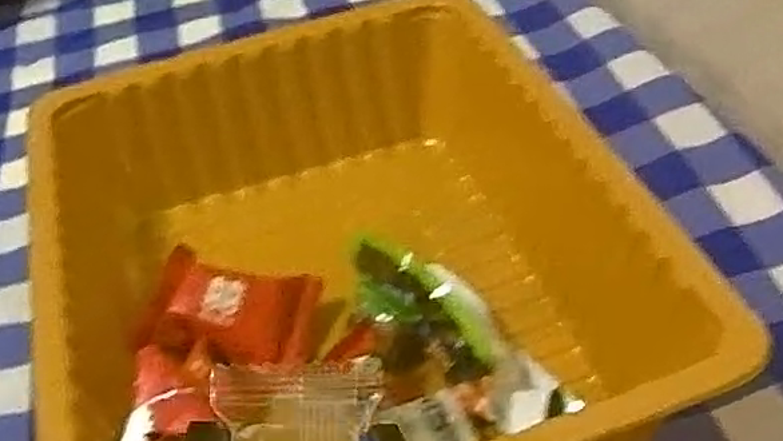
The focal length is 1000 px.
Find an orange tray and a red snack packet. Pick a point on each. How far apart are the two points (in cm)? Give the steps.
Orange tray: pixel (401, 119), depth ≈ 48.3 cm
Red snack packet: pixel (253, 318), depth ≈ 37.8 cm
Offset in the image plane ≈ 10.9 cm
Depth offset = 48.3 - 37.8 = 10.5 cm
Total distance = √(offset in the image plane² + depth offset²) = √(10.9² + 10.5²) = 15.1 cm
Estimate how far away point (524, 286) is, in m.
0.40
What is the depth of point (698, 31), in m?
0.47
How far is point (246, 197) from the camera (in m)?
0.48
